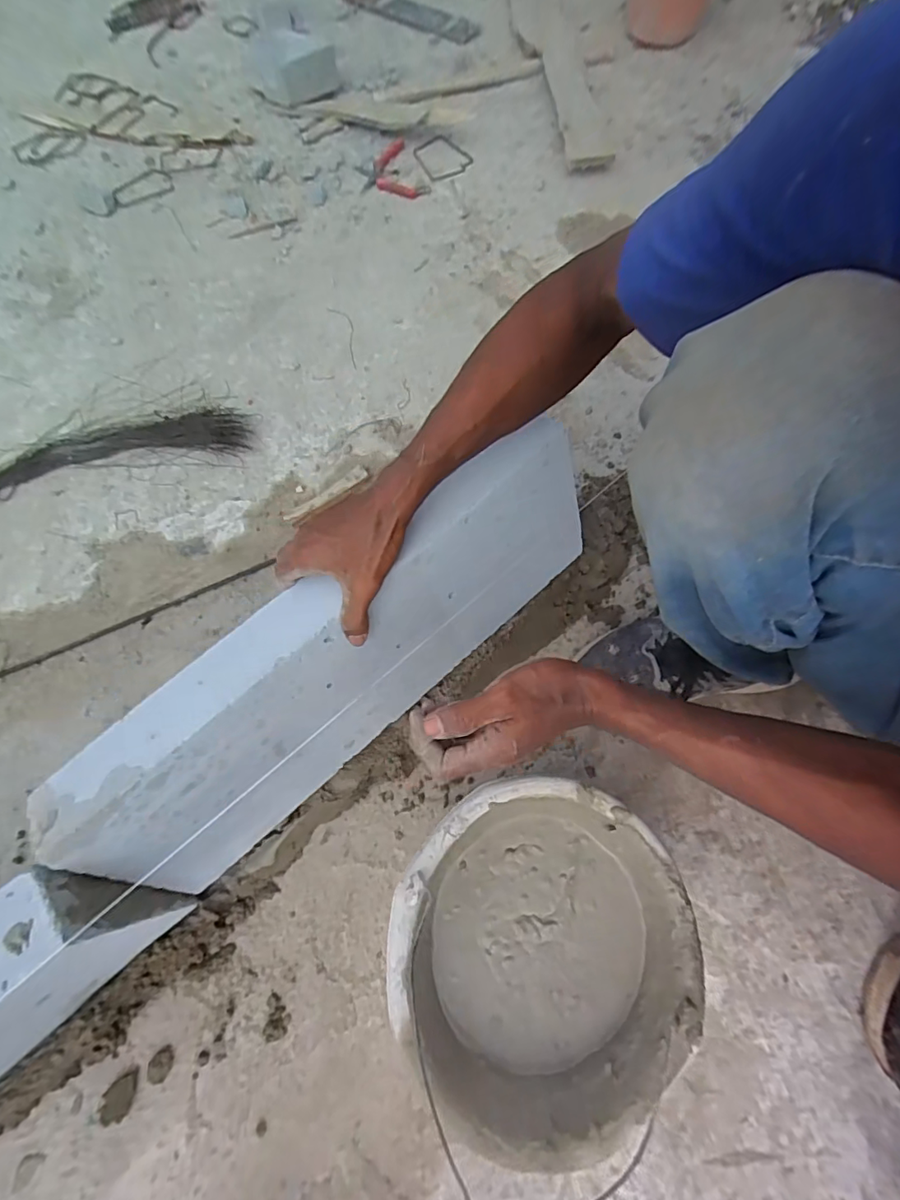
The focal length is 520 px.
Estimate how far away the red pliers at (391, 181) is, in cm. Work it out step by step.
Opposite edges: (362, 189), (428, 189)
Actual span parallel to the image plane ≈ 13.7 cm
Span in pixels = 428 - 362 = 66 px
Distance = focal length × actual span / span in pixels = 520 × 13.7 / 66 = 107.9 cm
